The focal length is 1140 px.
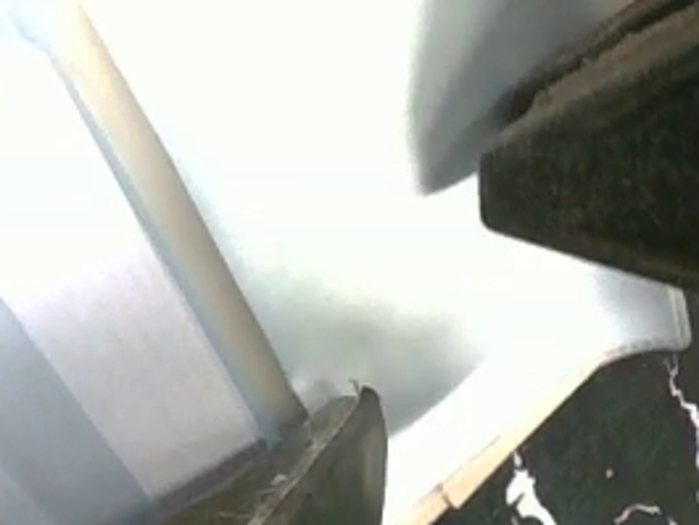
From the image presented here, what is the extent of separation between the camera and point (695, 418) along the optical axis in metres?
0.217

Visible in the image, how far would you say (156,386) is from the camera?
0.128 m

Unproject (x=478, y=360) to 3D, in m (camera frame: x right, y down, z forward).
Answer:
(0.019, 0.014, 0.166)

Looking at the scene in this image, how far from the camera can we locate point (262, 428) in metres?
0.140

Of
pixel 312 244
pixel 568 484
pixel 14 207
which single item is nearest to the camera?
pixel 14 207

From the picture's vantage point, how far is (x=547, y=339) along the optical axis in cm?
17.3

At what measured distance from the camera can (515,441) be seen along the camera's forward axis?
0.599ft

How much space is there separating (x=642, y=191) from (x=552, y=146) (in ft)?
0.036

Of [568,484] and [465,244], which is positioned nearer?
[465,244]

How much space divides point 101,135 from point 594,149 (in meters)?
0.050

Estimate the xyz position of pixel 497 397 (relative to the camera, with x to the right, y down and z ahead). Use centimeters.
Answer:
(2.3, 2.0, 17.2)

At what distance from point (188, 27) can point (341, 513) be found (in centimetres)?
5.4

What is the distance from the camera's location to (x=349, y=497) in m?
0.130

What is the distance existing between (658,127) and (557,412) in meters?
0.086

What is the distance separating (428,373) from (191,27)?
61mm

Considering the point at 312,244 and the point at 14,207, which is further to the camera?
the point at 312,244

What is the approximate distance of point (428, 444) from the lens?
0.167 meters

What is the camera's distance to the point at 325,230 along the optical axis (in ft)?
0.464

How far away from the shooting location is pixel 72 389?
0.399 feet

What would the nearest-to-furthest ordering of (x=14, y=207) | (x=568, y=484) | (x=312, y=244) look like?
(x=14, y=207) < (x=312, y=244) < (x=568, y=484)

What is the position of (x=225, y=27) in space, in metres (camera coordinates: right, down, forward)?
(-0.013, -0.025, 0.126)

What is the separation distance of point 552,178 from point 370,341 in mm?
39
